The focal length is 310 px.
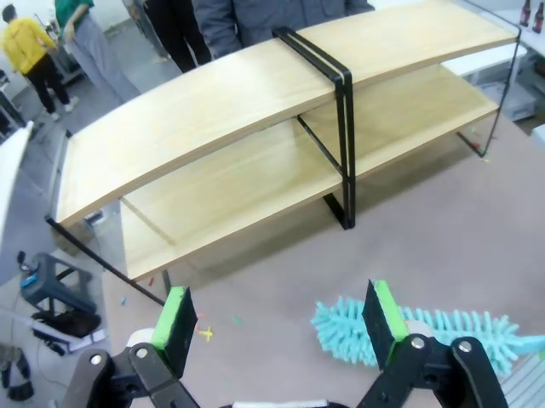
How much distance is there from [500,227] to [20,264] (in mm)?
2021

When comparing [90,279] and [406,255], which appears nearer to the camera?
[406,255]

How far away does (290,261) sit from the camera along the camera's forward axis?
614mm

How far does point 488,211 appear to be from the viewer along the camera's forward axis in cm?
56.7

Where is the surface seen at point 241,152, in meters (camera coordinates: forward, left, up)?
(0.589, 0.061, 0.109)

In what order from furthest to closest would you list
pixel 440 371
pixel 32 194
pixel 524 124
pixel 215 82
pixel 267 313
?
pixel 32 194 > pixel 524 124 > pixel 267 313 > pixel 215 82 > pixel 440 371

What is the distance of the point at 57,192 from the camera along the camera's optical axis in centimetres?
36.1

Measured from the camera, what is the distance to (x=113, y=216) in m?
1.60

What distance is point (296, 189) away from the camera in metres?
0.51

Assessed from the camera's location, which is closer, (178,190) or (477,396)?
(477,396)

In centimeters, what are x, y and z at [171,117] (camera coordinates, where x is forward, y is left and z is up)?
(39.4, 13.8, 12.4)

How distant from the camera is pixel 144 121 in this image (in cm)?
40.6

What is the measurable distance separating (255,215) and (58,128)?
363.0 cm

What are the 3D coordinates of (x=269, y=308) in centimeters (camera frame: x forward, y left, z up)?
(57.0, 0.6, -19.0)

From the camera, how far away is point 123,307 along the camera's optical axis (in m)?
0.63

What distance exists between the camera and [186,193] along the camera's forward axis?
55.8 cm

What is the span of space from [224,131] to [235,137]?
1.5 cm

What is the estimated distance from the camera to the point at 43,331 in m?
1.20

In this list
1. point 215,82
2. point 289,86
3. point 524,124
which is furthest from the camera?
point 524,124

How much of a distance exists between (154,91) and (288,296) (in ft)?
1.44

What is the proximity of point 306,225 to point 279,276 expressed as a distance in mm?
125

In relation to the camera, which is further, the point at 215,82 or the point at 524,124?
the point at 524,124

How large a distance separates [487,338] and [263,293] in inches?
16.26
